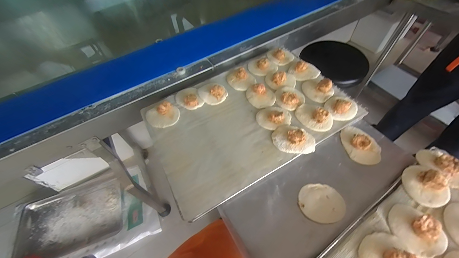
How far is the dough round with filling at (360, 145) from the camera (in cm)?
53.3
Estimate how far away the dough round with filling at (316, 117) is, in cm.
56.9
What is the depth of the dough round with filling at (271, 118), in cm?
57.7
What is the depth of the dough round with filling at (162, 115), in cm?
60.2
